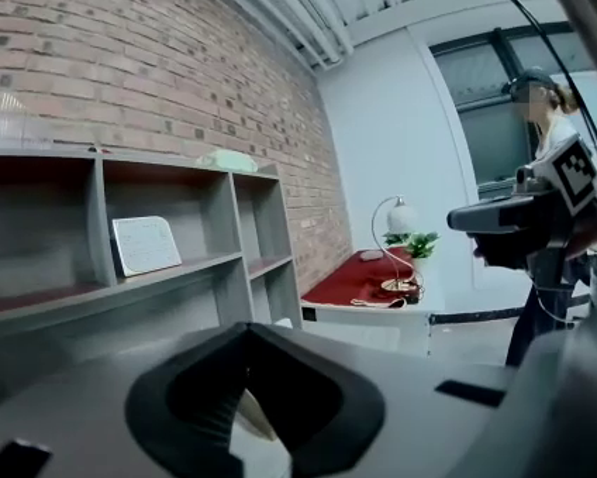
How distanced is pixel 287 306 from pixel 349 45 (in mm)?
2191

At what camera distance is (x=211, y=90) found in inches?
25.23

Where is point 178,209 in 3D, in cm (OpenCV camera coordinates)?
(-31.4, -7.6, 49.4)

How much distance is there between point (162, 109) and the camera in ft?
1.505

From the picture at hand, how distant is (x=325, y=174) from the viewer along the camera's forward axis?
167.6 cm

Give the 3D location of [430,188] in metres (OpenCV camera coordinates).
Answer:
(1.182, -0.421, 1.800)

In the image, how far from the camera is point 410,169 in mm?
1849

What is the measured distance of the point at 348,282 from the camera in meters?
1.165

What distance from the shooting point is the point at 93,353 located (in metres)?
0.273

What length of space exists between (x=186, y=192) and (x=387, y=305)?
0.816 meters

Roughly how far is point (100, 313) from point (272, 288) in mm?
584

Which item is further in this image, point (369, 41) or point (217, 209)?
point (369, 41)

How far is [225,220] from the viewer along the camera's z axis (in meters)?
0.521

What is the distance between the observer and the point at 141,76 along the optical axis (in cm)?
39.0

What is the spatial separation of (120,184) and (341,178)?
6.520 ft

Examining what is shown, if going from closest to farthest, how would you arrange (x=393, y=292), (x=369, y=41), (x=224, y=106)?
(x=224, y=106) < (x=393, y=292) < (x=369, y=41)

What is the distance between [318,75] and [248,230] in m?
2.245

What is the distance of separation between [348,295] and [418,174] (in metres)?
1.450

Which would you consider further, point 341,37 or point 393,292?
point 341,37

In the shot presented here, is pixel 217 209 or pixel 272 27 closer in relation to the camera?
pixel 217 209

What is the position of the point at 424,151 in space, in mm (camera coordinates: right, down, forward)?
(1162, -746, 1773)

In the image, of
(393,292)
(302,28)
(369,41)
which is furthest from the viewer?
(369,41)

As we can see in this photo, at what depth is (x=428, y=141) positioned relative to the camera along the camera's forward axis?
1.740 m
